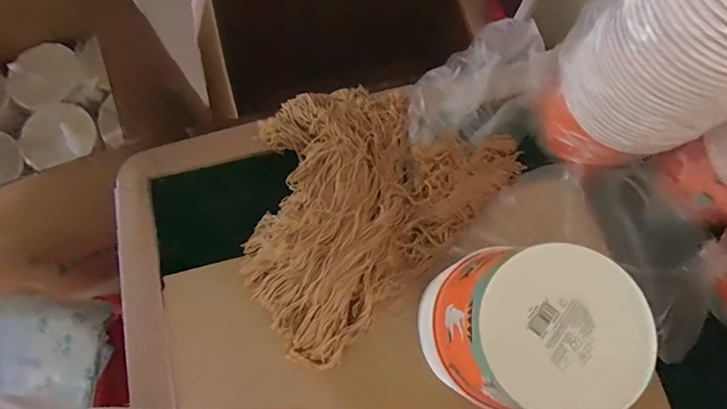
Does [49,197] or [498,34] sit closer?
[498,34]

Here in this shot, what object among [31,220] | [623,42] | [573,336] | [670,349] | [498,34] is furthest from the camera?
[31,220]

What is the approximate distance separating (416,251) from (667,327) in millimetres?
289

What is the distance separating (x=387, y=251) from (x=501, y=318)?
0.818 feet

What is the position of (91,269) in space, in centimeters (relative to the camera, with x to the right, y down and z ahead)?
(-68.8, 16.4, 111.7)

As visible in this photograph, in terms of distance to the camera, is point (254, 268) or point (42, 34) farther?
point (42, 34)

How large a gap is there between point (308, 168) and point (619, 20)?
1.221 feet

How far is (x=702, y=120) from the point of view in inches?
16.08

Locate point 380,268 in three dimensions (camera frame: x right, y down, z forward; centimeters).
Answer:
(2.2, 8.2, 56.5)

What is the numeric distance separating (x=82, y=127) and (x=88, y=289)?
1.387ft

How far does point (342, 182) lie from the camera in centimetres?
55.4

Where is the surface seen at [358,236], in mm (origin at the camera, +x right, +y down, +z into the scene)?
(-6, 40, 544)

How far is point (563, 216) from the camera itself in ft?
1.854

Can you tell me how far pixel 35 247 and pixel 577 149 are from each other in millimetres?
1099

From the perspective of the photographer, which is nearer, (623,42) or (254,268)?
(623,42)

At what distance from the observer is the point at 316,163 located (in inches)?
22.76

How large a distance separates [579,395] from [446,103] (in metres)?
0.411

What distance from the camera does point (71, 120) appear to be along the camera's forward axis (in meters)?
1.055

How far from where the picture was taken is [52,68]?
1026 millimetres

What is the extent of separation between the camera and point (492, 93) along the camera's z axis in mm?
665

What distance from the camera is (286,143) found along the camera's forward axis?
0.628 m

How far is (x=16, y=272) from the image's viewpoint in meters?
1.056

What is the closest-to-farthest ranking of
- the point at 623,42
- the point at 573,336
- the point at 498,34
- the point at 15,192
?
the point at 573,336 < the point at 623,42 < the point at 498,34 < the point at 15,192
